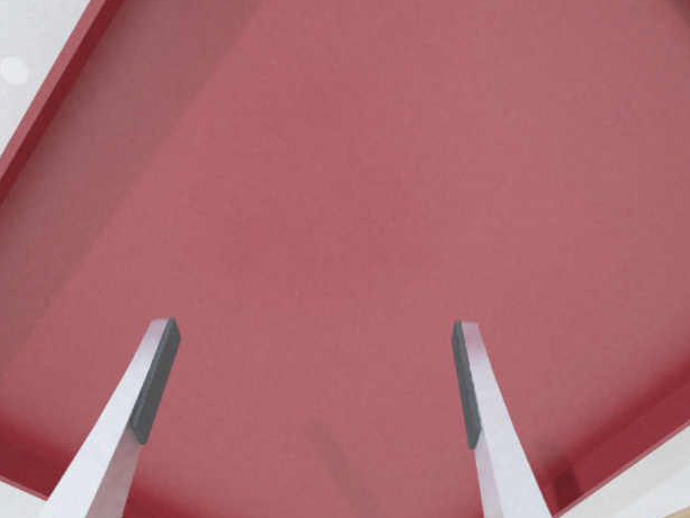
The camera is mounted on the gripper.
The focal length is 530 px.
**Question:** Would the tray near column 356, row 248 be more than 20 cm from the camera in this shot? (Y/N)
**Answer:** N

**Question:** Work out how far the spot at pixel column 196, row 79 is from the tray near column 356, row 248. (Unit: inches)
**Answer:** ~2.4 in

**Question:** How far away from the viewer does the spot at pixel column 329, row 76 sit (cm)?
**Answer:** ~13.1 cm

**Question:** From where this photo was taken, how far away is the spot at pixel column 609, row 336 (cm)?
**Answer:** ~16.8 cm

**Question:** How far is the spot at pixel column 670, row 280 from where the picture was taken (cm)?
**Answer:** ~16.0 cm

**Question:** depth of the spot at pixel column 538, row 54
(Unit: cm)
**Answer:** ~13.0 cm

